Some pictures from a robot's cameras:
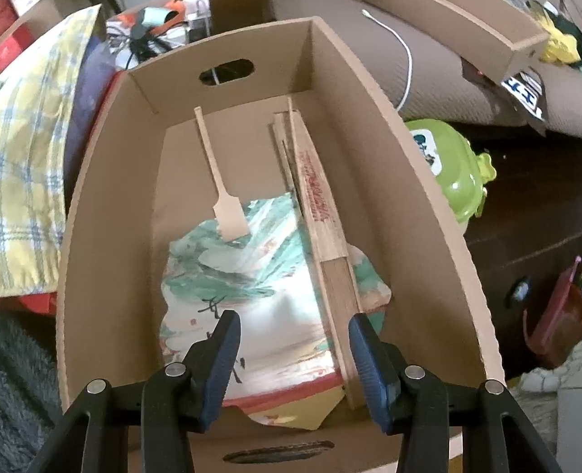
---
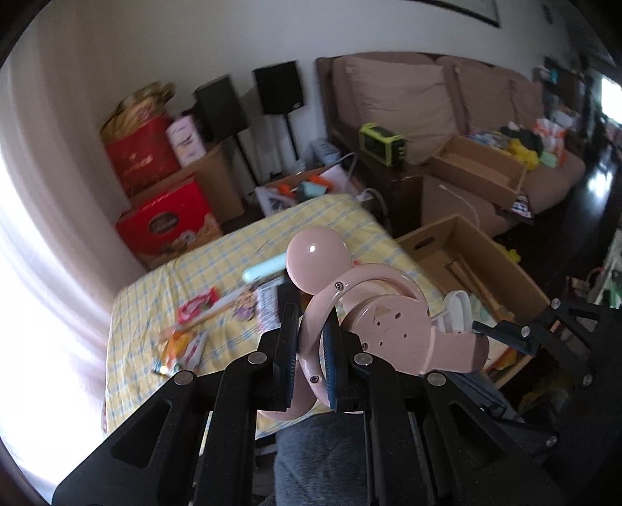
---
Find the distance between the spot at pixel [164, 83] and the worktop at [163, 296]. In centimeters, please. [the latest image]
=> ~94.4 cm.
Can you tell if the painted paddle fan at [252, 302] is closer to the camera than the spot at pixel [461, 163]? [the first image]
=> Yes.
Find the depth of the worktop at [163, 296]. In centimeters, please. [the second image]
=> ~41.2 cm.
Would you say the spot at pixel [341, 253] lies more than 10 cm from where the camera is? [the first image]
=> Yes.
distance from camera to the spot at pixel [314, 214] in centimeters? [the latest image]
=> ~48.8 cm.
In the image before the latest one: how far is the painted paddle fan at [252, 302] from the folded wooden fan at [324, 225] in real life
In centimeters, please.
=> ~8.8 cm.
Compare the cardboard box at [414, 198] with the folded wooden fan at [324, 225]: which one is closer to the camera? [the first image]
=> The cardboard box.
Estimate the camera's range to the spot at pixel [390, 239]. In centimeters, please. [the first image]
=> ~20.1 cm.
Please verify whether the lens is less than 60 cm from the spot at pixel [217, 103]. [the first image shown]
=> Yes.
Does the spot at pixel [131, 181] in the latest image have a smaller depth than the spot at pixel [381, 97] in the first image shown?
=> No.
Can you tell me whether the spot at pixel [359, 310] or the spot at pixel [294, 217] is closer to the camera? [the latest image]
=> The spot at pixel [359, 310].
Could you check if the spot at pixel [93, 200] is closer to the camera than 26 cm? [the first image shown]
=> Yes.
